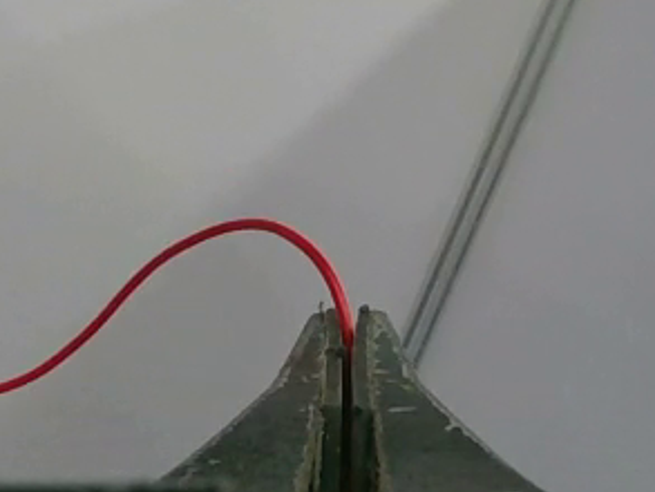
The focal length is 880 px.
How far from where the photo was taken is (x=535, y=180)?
1.01 m

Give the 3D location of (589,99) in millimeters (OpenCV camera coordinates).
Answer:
(295, -165, 972)

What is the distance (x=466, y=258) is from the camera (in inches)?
42.44

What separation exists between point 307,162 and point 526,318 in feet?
1.04

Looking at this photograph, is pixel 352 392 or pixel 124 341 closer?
pixel 352 392

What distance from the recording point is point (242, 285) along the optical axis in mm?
926

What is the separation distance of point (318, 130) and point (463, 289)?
0.30m

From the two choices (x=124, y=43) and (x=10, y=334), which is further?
(x=10, y=334)

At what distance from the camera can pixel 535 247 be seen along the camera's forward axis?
100.5 cm

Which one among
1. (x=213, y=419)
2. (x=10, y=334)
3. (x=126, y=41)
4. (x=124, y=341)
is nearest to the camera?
(x=126, y=41)

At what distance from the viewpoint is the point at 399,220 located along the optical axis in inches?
40.22

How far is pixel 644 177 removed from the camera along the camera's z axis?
0.91m

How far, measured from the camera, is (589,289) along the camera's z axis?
3.104ft

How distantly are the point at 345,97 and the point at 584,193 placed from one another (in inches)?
11.44

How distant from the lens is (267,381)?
1.01 meters

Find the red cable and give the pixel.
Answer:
[81,338]

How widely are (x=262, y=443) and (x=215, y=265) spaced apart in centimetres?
80.9

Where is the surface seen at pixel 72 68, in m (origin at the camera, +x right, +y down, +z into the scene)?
(-0.208, -0.146, 0.722)
